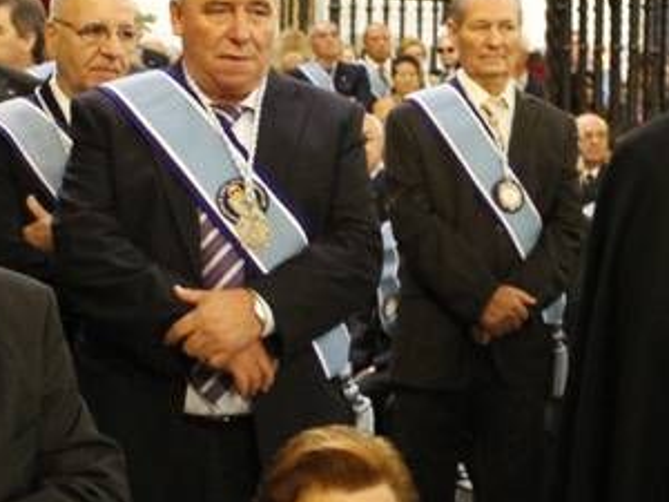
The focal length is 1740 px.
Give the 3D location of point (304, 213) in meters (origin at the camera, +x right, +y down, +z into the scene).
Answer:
(-0.06, -0.07, 3.36)

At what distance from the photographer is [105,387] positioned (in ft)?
10.8

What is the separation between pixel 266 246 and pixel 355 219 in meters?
0.22

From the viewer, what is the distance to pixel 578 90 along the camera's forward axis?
6962 mm

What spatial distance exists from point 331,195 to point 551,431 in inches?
53.7

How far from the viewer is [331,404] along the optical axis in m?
3.36

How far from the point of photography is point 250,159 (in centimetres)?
334

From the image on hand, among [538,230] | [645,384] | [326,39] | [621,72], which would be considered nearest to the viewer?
[645,384]

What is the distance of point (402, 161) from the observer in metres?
4.34

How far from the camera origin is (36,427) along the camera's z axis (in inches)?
92.6

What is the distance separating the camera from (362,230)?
11.2 ft

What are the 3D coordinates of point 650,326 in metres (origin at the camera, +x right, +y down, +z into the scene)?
(0.59, 0.14, 3.22)

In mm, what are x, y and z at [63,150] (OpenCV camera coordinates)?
(-574, -214, 3754)

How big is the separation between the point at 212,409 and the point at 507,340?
121 centimetres

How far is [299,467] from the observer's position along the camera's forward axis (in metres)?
2.15

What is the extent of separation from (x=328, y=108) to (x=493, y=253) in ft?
3.27

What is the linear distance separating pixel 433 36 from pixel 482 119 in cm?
811

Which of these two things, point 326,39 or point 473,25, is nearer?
point 473,25

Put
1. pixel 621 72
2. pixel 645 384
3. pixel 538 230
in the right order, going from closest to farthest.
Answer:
pixel 645 384
pixel 538 230
pixel 621 72

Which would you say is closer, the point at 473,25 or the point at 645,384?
the point at 645,384

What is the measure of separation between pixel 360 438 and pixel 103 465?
0.40m

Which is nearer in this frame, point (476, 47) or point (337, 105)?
point (337, 105)

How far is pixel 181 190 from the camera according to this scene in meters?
3.29
